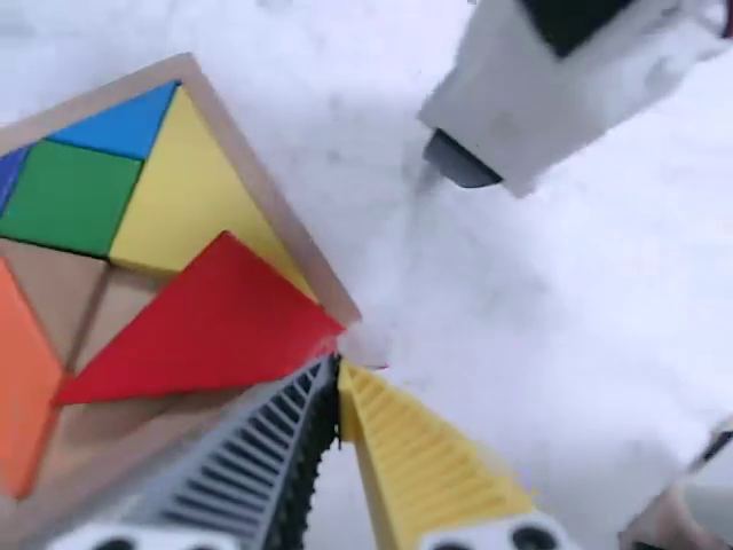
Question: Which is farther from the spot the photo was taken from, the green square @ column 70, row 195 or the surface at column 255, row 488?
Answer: the green square @ column 70, row 195

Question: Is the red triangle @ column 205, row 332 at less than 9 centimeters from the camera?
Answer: no

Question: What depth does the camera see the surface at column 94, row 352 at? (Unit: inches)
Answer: 6.5 inches

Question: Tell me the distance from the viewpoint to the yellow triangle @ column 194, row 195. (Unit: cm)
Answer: 17.9 centimeters

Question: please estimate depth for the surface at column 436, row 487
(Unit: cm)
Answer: 8.7 centimeters

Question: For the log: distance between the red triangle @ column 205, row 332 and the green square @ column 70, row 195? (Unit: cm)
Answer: 6.7 centimeters

